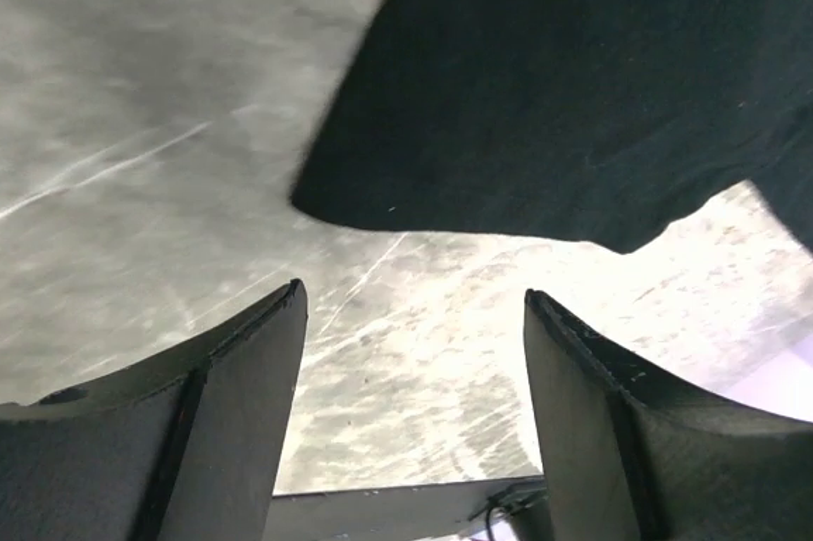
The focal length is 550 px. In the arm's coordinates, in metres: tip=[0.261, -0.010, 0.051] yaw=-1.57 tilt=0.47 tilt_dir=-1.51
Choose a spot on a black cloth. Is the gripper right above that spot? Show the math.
Black cloth: at (584, 61)
Going straight down, the gripper lands at: (356, 195)
Error right in the picture ≈ 0.076 m
Error up in the picture ≈ 0.031 m
Picture right, in the arm's axes = (cos(yaw), sin(yaw)) = (cos(-1.57), sin(-1.57)) = (0.001, -1.000)
Picture up, in the arm's axes = (-sin(yaw), cos(yaw)) = (1.000, 0.001)
Move = error right × picture right + error up × picture up = 0.076 × (0.001, -1.000) + 0.031 × (1.000, 0.001) = (0.031, -0.076) m
Goal = tip + move = (0.261, -0.010) + (0.031, -0.076) = (0.292, -0.086) m
Distance to move = √(0.031² + (-0.076)²) = 0.082 m
Lined up (within 0.02 m)? 0.082 ≥ 0.02, so no
